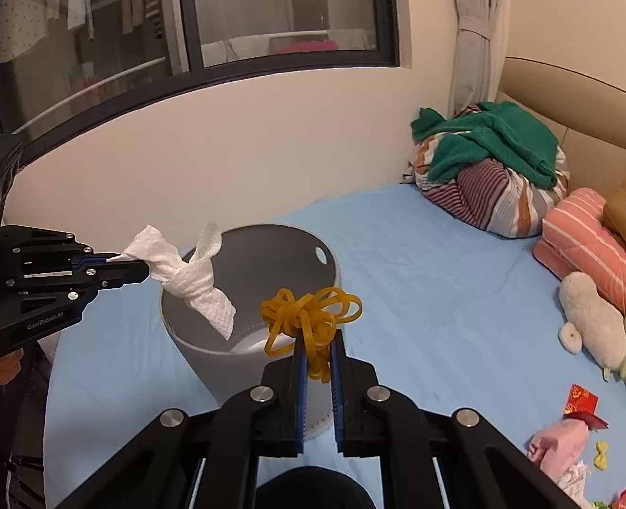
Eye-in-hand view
Prompt: Can you tell how far the spot at pixel <450, 142> is from the camera in inches? Digits only.
Response: 33.4

Prompt: how far apart the spot at pixel <413, 232> and the spot at pixel <430, 493>
(in inches) Digits only.
Response: 34.4

Prompt: Compute the depth of the spot at pixel <413, 232> in camera coordinates. (in inches) Digits only.
Response: 33.8

